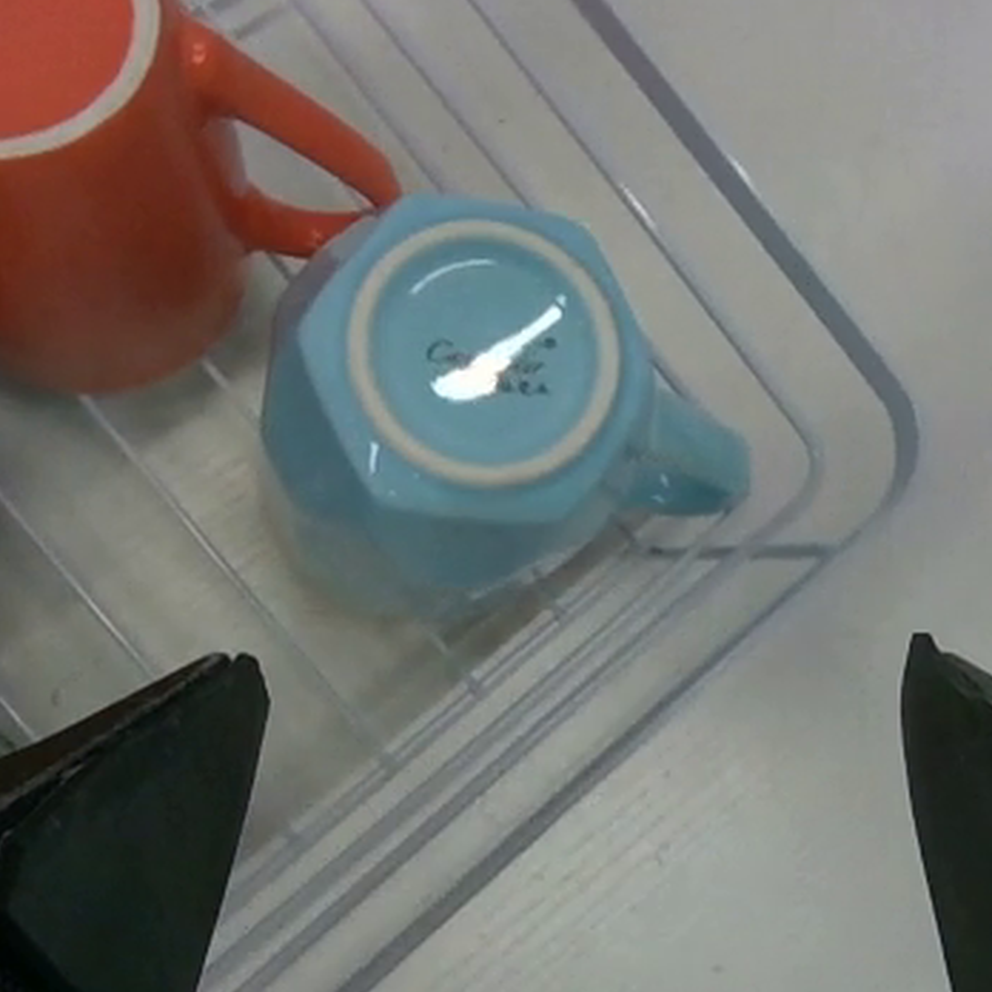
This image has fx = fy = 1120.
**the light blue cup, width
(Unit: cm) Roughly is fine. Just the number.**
7

